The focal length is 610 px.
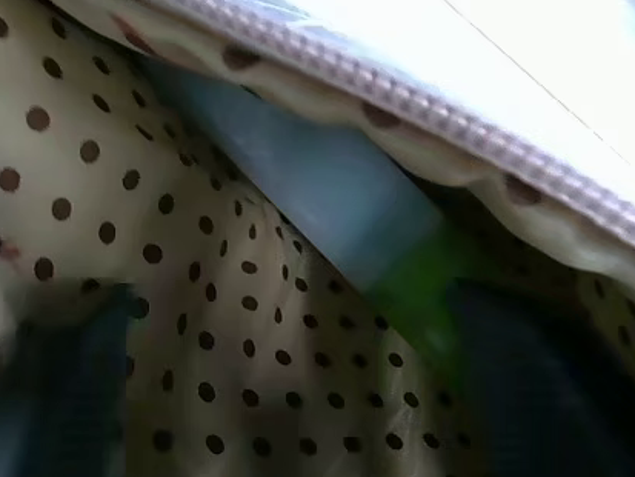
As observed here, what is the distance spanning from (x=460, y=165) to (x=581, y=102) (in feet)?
0.82

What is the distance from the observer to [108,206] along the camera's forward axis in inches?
3.88

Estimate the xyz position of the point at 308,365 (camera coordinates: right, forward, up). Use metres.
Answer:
(-0.002, 0.126, -0.026)

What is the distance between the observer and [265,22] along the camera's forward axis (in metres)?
0.06

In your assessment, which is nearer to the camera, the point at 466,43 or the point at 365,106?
the point at 365,106

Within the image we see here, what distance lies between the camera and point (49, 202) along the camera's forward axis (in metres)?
0.09

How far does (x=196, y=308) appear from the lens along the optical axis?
0.389 feet

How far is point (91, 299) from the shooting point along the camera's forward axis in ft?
0.27

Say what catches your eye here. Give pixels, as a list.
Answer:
- green marker (320, 199)

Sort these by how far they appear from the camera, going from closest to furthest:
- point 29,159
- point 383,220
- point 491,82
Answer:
point 29,159, point 383,220, point 491,82

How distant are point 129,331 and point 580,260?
6.1 cm

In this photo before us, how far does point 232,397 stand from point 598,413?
6.6 centimetres

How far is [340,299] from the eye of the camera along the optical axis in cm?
13.3

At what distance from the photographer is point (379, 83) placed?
2.40 inches

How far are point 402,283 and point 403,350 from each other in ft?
0.05

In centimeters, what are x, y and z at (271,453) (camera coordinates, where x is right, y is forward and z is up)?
(-0.8, 11.0, -3.9)

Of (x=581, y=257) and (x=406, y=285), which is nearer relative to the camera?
(x=581, y=257)

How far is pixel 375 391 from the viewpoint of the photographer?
0.396 feet
